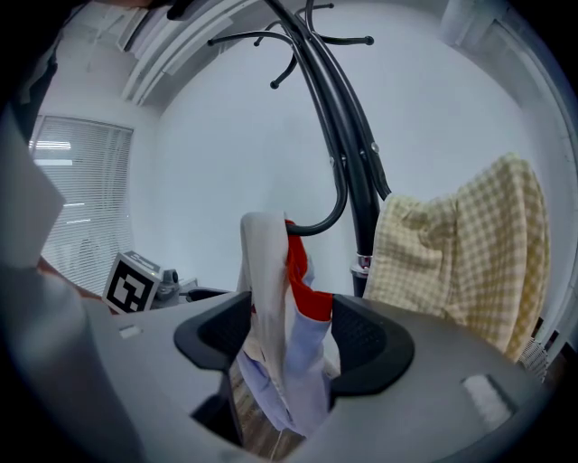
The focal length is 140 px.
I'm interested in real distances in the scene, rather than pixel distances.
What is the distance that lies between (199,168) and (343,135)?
3.094 feet

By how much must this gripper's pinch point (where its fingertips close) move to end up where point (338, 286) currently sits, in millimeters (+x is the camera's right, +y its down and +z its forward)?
(202, 199, 432)

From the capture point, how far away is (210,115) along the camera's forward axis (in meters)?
0.677

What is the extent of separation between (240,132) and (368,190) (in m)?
0.750

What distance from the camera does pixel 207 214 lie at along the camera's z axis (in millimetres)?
755

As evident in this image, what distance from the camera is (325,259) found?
1.787ft

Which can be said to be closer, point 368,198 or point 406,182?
point 368,198

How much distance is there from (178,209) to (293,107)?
1.045m

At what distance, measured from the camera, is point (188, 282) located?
805 millimetres

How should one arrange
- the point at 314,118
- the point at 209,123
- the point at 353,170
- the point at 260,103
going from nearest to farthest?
the point at 353,170 < the point at 314,118 < the point at 260,103 < the point at 209,123

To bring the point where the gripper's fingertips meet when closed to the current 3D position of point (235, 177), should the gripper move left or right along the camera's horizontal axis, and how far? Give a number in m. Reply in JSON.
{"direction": "left", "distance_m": 0.285}

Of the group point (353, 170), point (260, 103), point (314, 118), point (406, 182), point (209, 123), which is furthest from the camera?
point (209, 123)

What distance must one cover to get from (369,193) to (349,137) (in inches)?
2.52

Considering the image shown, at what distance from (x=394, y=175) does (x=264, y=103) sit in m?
0.688

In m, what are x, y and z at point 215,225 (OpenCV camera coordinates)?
(-0.450, -0.008, 0.739)

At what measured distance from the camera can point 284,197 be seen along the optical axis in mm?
571

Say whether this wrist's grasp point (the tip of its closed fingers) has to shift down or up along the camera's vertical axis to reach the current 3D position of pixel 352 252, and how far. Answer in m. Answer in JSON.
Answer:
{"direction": "down", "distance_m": 0.048}

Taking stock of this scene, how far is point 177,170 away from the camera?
2.775 feet

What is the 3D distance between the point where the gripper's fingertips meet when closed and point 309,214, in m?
0.456

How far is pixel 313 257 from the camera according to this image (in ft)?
1.837

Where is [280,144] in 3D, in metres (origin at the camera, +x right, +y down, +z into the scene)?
(-0.052, -0.364, 0.548)

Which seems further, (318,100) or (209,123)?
(209,123)

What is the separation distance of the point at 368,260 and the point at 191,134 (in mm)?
1250

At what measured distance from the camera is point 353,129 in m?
0.120

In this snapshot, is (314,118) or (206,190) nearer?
(314,118)

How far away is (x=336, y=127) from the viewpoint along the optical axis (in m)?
0.129

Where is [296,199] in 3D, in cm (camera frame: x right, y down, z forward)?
(1.8, -11.3, 55.5)
